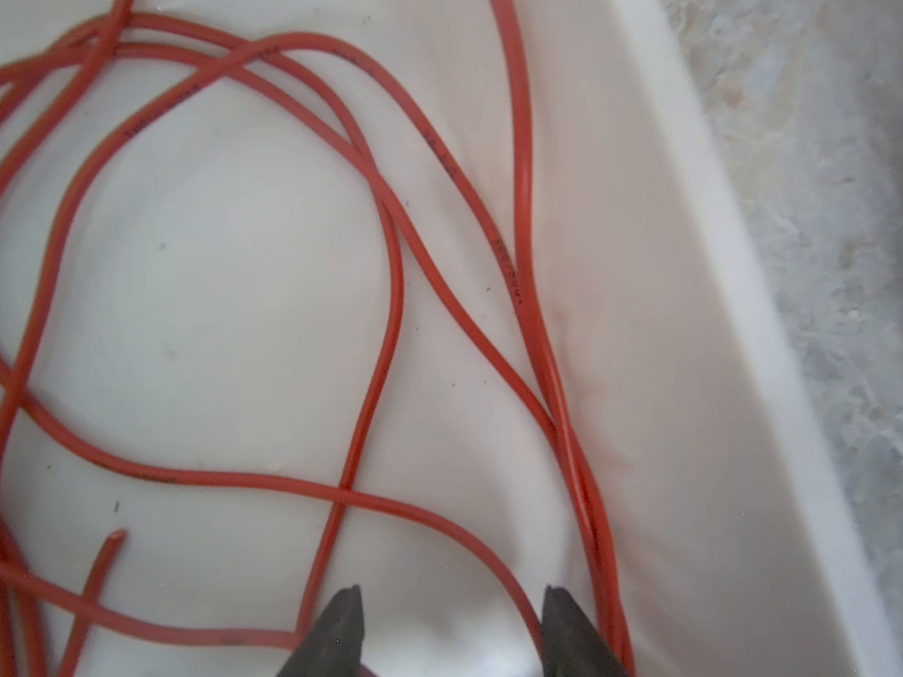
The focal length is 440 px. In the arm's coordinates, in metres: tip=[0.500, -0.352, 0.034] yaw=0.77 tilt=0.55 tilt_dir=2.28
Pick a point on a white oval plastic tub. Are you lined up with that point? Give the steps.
White oval plastic tub: at (219, 320)
Going straight down, the gripper lands at: (445, 582)
Error right in the image ~ -0.057 m
Error up in the image ~ 0.061 m
Image right, in the arm's axes = (cos(yaw), sin(yaw)) = (cos(0.77), sin(0.77)) = (0.718, 0.696)
Image up, in the arm's axes = (-sin(yaw), cos(yaw)) = (-0.696, 0.718)
Move = error right * image right + error up * image up = -0.057 * (0.718, 0.696) + 0.061 * (-0.696, 0.718) = (-0.083, 0.004) m
Target = tip + move = (0.500, -0.352) + (-0.083, 0.004) = (0.417, -0.348) m
Length of the move = sqrt((-0.083)**2 + 0.004**2) = 0.083 m
Lined up (within 0.02 m)? 0.083 >= 0.02, so no
